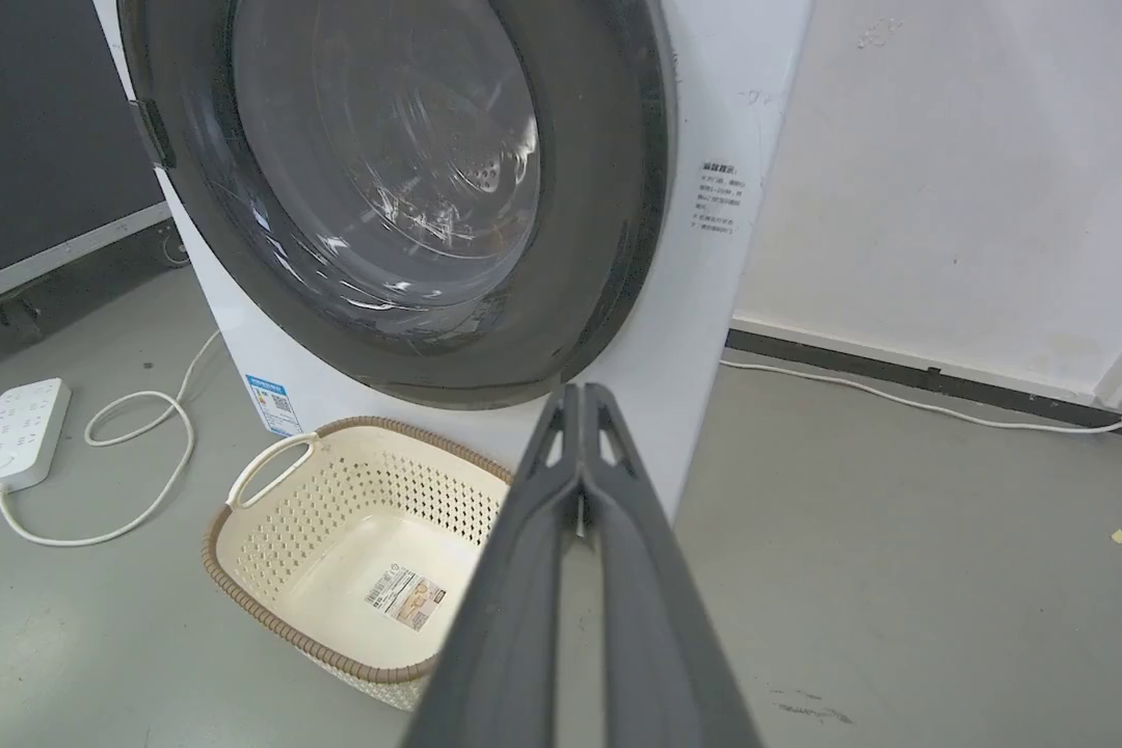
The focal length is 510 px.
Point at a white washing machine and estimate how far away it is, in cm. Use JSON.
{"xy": [462, 169], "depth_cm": 44.5}
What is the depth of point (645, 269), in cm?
34.1
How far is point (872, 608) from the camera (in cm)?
60.9
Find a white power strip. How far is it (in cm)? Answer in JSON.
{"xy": [15, 450], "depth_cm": 71.8}
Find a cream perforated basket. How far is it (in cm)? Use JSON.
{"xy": [343, 554], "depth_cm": 63.7}
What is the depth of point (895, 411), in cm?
88.2
